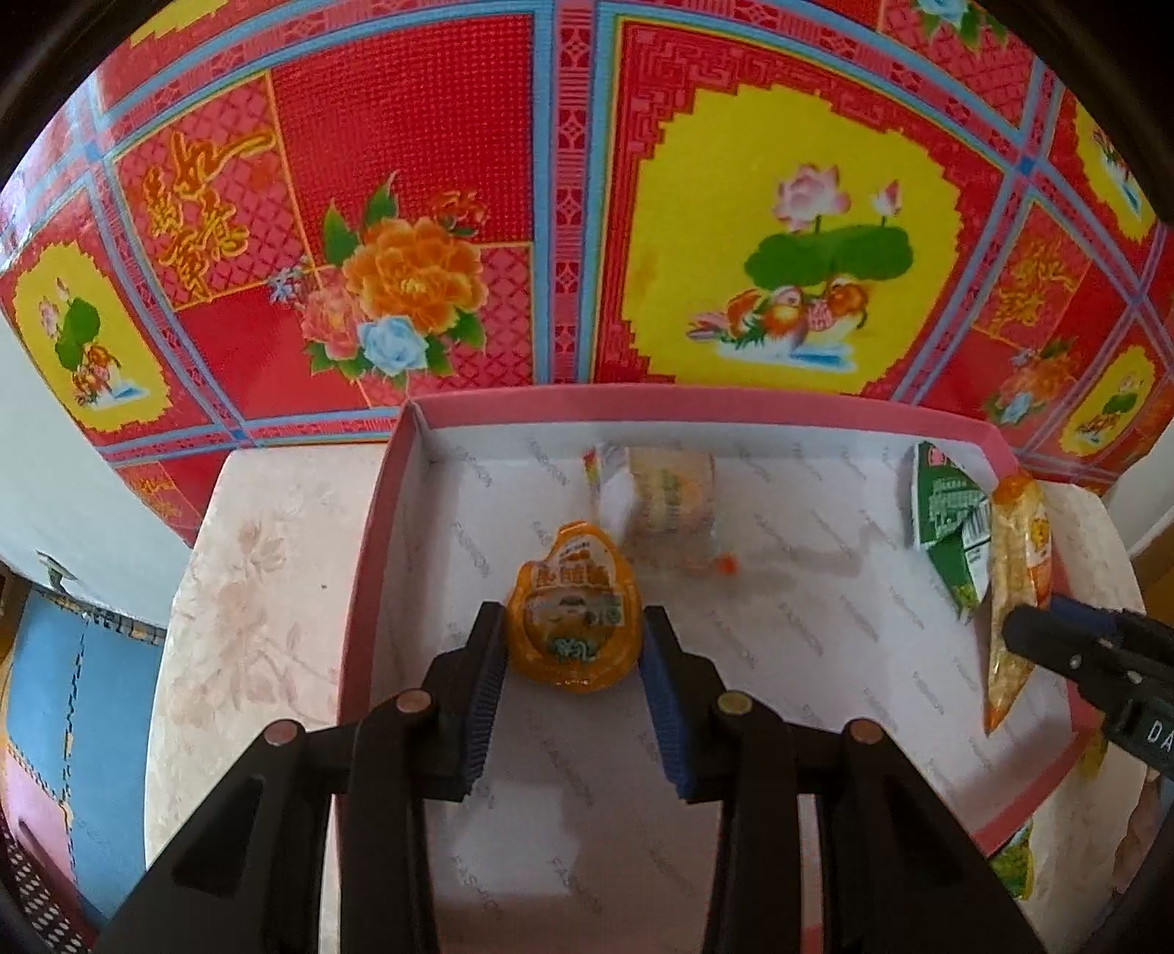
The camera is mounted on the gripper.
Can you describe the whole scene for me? A shallow pink-edged box with a white interior sits on a pale, flower-patterned surface and holds several packaged snacks. Two black jaws are positioned on either side of an orange package, while another dark gripper is by a golden packet at the right. Behind the box is a bright red and yellow covering decorated with flowers and birds.
Hey, how wide's the orange jelly cup seen at (x=573, y=606)? The width across the orange jelly cup seen at (x=573, y=606) works out to 0.036 m.
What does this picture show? A black gripper reaches around an orange packaged snack in a shallow box, with a few other wrapped items nearby.
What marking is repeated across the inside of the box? The word "FASHION" is printed over and over in faint grey letters.
